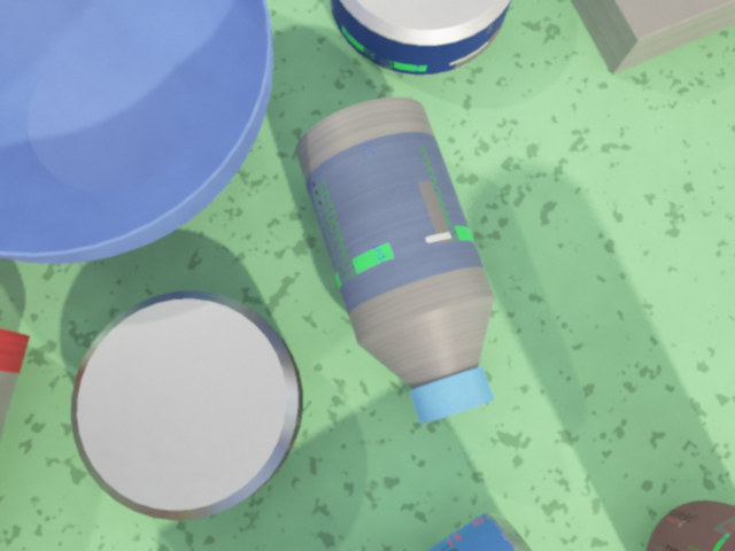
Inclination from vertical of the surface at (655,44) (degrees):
0 degrees
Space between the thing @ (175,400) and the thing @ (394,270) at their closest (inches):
1 inch
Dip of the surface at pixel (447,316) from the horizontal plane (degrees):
34 degrees
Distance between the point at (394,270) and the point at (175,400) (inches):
4 inches
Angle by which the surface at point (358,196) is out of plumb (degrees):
65 degrees
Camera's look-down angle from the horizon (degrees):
78 degrees
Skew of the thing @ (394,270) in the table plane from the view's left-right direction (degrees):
72 degrees
